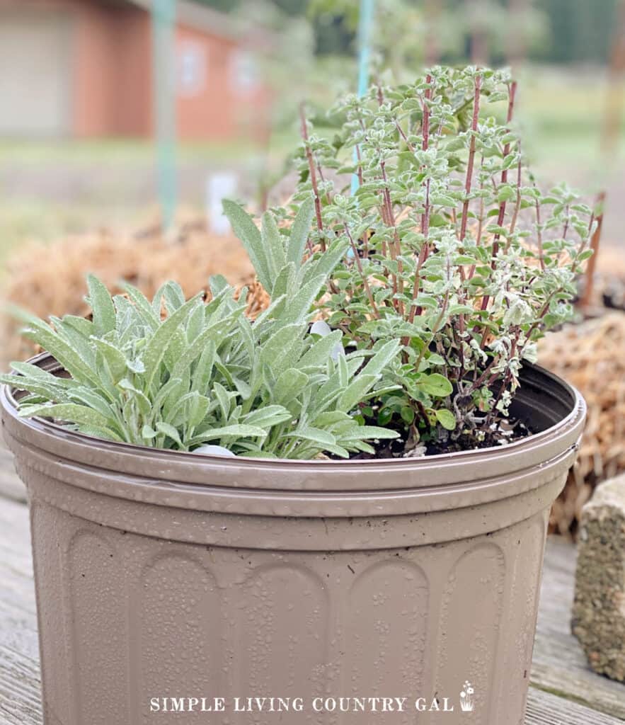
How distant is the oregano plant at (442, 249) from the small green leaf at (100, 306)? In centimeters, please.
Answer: Close to 23.1 cm.
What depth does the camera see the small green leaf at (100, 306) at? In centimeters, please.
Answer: Somewhere near 90.6 cm.
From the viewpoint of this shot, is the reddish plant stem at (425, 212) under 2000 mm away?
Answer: yes
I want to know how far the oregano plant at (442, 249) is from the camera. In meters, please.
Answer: I'd estimate 0.874 m.
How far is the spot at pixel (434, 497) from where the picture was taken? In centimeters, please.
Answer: It's roughly 80.3 cm from the lens.
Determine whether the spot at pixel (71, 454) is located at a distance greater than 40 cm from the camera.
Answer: yes
